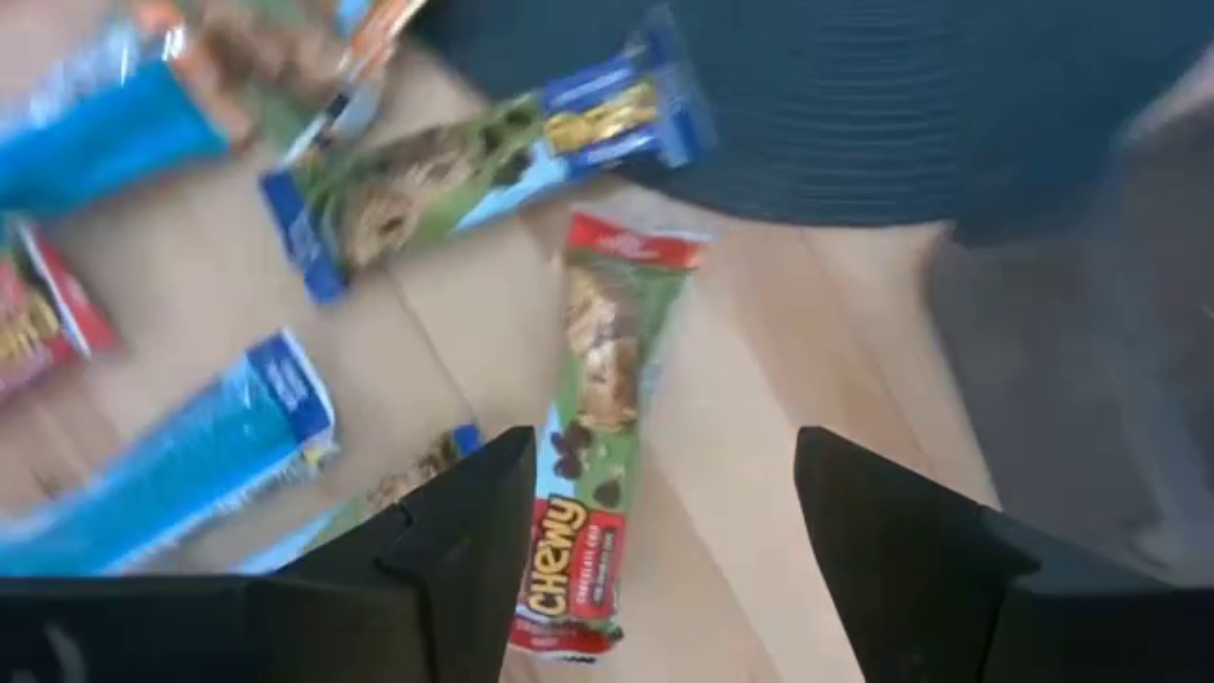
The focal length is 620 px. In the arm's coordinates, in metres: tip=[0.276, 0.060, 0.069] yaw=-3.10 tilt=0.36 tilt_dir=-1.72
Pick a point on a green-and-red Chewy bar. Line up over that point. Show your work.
Green-and-red Chewy bar: pixel (588, 437)
Where the gripper would land: (626, 407)
Offset right in the image ≈ -0.011 m
Offset up in the image ≈ -0.009 m
Image right, in the arm's axes = (cos(yaw), sin(yaw)) = (cos(-3.10), sin(-3.10)) = (-0.999, -0.042)
Image up, in the arm's axes = (-sin(yaw), cos(yaw)) = (0.042, -0.999)
Move = offset right × image right + offset up × image up = -0.011 × (-0.999, -0.042) + (-0.009) × (0.042, -0.999) = (0.011, 0.009) m
Goal = tip + move = (0.276, 0.060) + (0.011, 0.009) = (0.287, 0.069) m
Length of the move = √(0.011² + 0.009²) = 0.014 m
Lined up to begin with (within 0.02 m)? 0.014 < 0.02, so yes
